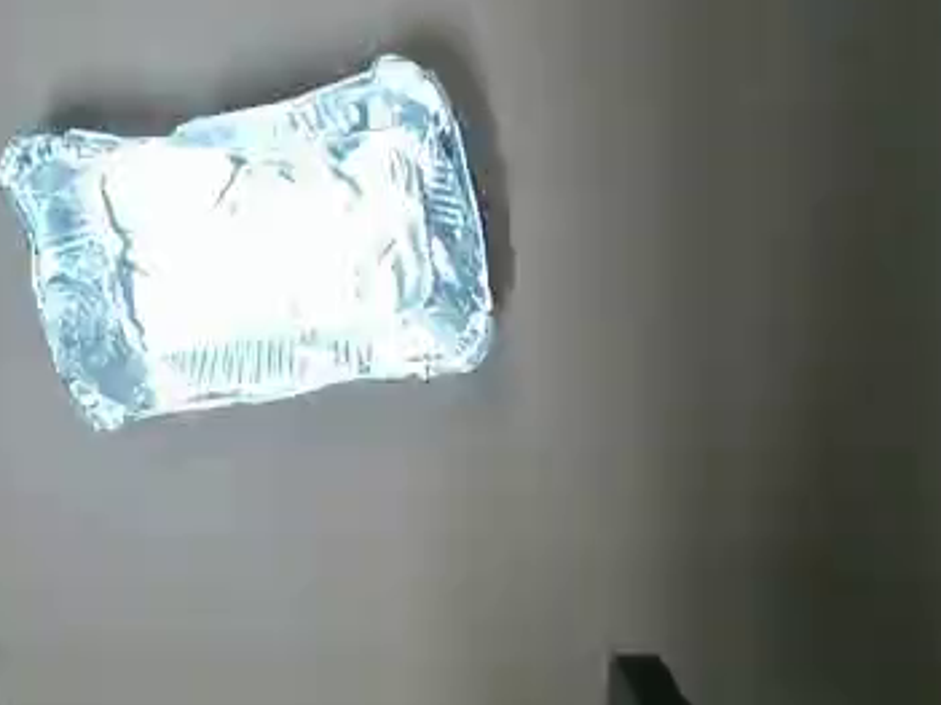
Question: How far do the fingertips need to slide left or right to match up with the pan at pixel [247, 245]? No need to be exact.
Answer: left: 59 mm

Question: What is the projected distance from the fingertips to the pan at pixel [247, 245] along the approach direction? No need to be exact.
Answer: 396 mm

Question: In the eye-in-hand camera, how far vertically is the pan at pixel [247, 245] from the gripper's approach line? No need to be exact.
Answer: up: 47 mm

